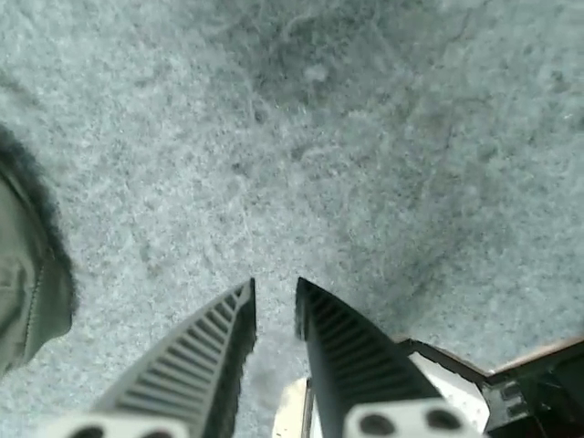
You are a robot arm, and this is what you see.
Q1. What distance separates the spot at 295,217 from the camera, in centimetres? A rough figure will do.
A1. 20 centimetres.

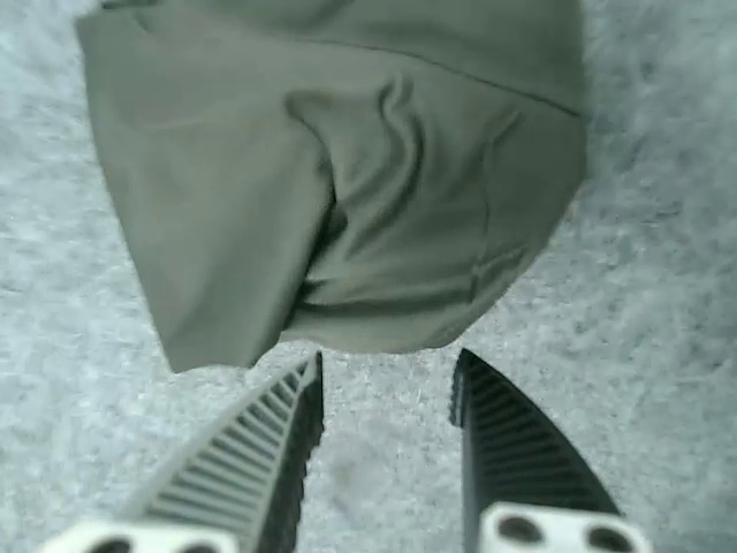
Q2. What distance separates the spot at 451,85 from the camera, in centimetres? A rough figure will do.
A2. 16 centimetres.

